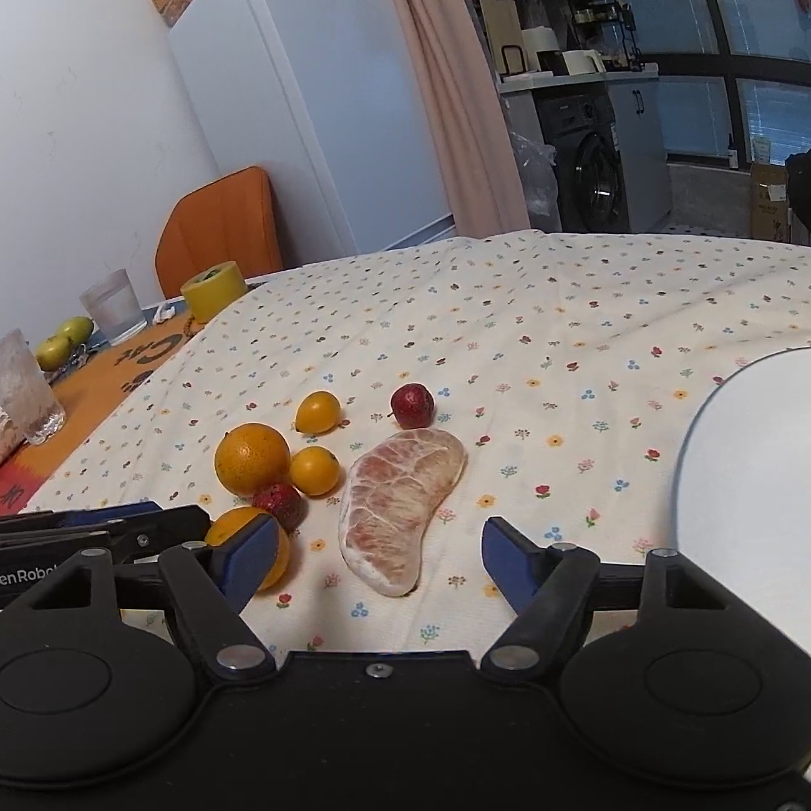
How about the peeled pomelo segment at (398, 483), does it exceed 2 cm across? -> Yes
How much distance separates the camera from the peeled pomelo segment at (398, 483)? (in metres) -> Approx. 0.207 m
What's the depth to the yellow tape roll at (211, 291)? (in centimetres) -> Approx. 52.9 cm
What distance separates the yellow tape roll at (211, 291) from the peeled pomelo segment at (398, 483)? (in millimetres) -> Approx. 425 mm
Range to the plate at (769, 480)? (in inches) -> Approx. 5.5 in
